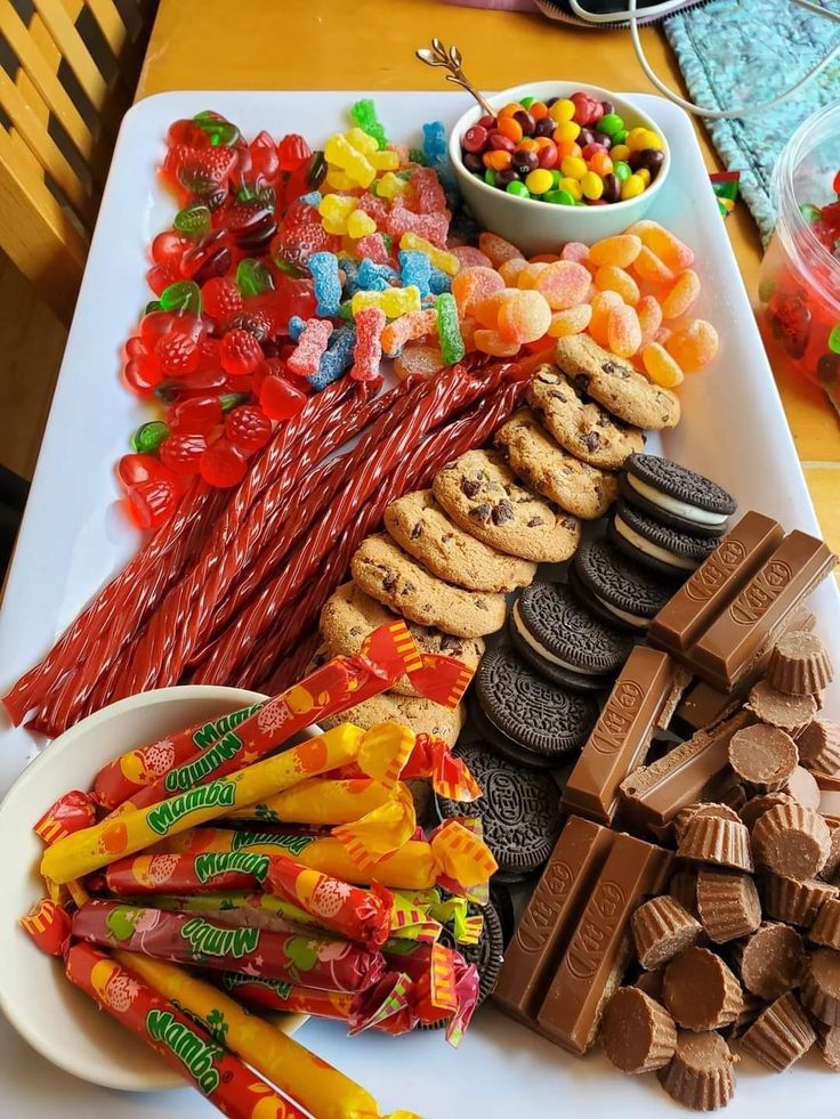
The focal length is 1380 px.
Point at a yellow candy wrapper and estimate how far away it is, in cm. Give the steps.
Pixel: (229, 795)
Opposite edges: (41, 867), (408, 730)
Size in the image = sqrt((408 - 41)**2 + (867 - 730)**2) = 392 px
Actual size ~ 10.1 cm
Distance from the camera = focal length * actual size / size in the image = 1380 * 10.1 / 392 = 35.6 cm
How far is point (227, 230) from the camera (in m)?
0.53
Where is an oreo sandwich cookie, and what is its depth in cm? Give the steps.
Pixel: (478, 954)
Opposite edges: (441, 1029), (494, 906)
Size in the image = sqrt((494 - 441)**2 + (1029 - 906)**2) = 134 px
Actual size ~ 3.8 cm
Distance from the camera = focal length * actual size / size in the image = 1380 * 3.8 / 134 = 39.1 cm
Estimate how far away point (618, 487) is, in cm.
46.1
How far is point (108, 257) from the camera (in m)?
0.52
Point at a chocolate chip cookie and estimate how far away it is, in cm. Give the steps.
Pixel: (371, 615)
Opposite edges: (321, 613), (478, 659)
Size in the image = sqrt((478 - 321)**2 + (659 - 613)**2) = 164 px
Actual size ~ 5.2 cm
Distance from the camera = focal length * actual size / size in the image = 1380 * 5.2 / 164 = 43.8 cm
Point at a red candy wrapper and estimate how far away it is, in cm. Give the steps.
Pixel: (314, 707)
Opposite edges: (112, 813), (451, 659)
Size in the image = sqrt((451 - 112)**2 + (813 - 659)**2) = 372 px
Actual size ~ 9.6 cm
Distance from the camera = focal length * actual size / size in the image = 1380 * 9.6 / 372 = 35.6 cm
